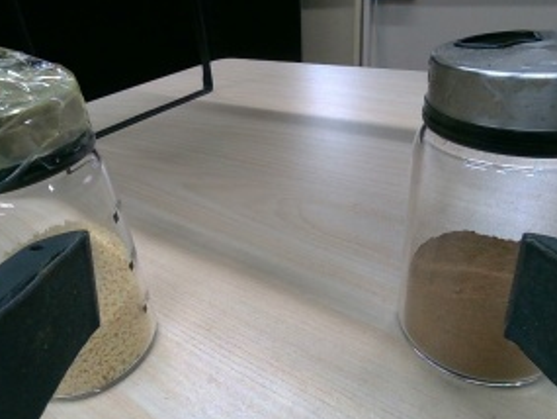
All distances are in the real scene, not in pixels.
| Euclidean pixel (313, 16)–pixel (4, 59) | 185.2 cm |
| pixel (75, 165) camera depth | 12.9 cm |
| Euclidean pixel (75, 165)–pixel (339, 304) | 12.3 cm |
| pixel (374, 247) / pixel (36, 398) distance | 18.4 cm |
